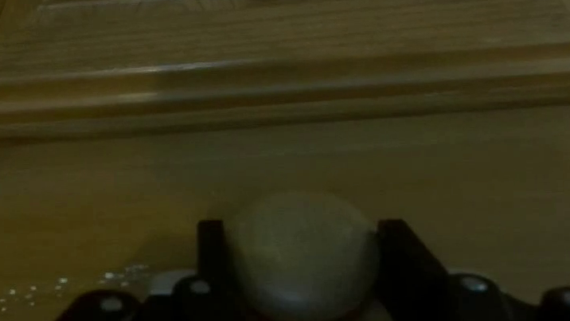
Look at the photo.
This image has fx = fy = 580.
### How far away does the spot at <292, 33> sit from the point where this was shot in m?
0.279

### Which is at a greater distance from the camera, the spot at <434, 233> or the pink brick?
Pink brick not found.

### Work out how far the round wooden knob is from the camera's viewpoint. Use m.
0.160

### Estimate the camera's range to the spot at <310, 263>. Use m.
0.162

